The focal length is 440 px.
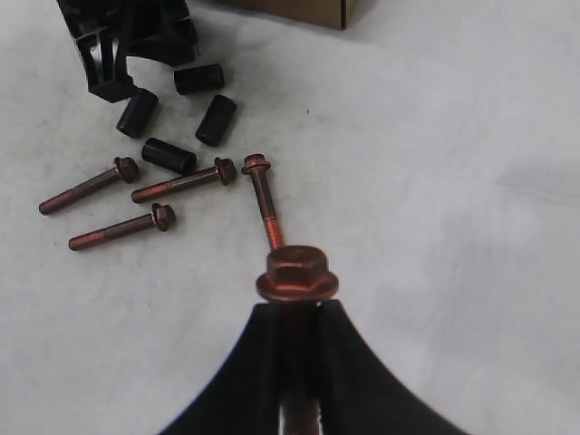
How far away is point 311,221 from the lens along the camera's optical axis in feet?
0.983

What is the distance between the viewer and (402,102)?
317 millimetres

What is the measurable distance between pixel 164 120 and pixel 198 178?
61 millimetres

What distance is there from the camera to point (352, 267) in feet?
0.944

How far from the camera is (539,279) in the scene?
27.2 centimetres

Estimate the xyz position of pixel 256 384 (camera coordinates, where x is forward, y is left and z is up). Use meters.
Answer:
(0.079, 0.007, -0.033)

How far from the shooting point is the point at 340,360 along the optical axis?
86 millimetres

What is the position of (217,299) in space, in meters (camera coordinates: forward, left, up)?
(0.292, 0.049, -0.066)

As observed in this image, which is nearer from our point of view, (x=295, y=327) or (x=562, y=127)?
(x=295, y=327)

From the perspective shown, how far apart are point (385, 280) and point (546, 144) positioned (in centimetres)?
13.9

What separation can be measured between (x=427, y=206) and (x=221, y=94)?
0.170 m

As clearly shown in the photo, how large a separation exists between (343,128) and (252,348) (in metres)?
0.243

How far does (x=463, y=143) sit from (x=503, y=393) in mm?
156

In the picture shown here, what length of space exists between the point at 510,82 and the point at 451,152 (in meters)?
0.067

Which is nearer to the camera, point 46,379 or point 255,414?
point 255,414

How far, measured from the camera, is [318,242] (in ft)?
0.968

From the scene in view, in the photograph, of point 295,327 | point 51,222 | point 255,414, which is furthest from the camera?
point 51,222

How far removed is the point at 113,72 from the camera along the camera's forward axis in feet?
0.882

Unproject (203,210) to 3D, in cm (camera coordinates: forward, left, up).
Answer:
(31.1, 6.3, -0.9)

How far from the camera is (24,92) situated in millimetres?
355

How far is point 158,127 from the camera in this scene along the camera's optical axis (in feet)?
1.093

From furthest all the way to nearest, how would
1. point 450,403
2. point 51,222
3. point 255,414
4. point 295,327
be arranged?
point 51,222 > point 450,403 > point 295,327 > point 255,414

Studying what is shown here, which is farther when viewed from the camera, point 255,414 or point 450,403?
point 450,403
